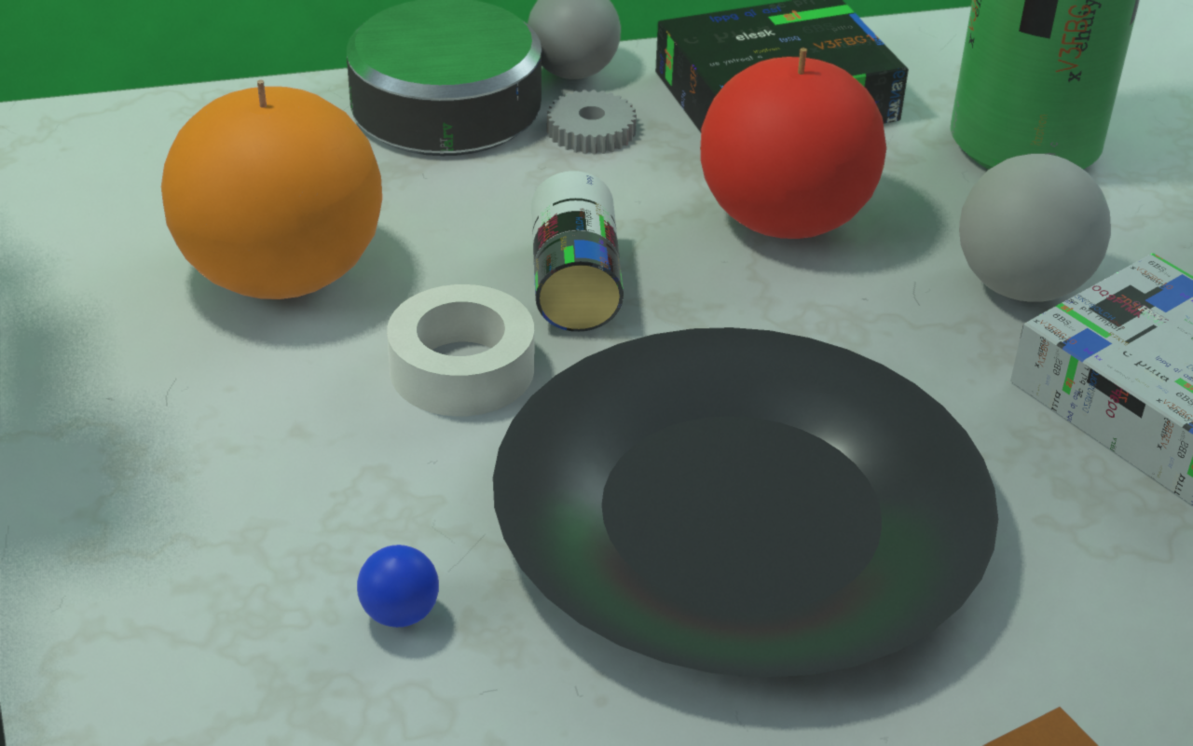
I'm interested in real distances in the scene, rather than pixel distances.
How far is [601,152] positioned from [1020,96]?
6.99 inches

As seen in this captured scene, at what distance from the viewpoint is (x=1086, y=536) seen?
1.915ft

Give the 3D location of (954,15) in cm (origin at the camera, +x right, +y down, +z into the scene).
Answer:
(17.7, -17.7, 86.3)

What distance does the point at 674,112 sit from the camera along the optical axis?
2.579 feet

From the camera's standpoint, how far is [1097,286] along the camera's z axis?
0.644 m

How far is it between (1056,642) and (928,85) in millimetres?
341

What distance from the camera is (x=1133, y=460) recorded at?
609mm

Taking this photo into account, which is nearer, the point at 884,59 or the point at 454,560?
the point at 454,560

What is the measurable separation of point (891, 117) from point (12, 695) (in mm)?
453

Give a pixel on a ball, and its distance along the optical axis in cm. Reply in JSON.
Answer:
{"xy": [576, 35], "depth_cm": 77.6}

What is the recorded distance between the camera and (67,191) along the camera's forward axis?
72.6 cm

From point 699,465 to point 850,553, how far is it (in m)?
0.063

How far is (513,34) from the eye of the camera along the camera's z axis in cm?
76.6

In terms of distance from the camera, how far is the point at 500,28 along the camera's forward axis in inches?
30.31

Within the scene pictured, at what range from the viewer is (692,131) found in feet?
2.538

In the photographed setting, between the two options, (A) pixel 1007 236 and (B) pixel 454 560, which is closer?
(B) pixel 454 560

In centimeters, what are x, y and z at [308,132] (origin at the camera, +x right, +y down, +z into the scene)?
(-10.4, -8.7, 63.2)

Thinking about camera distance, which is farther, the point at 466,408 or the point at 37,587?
the point at 466,408
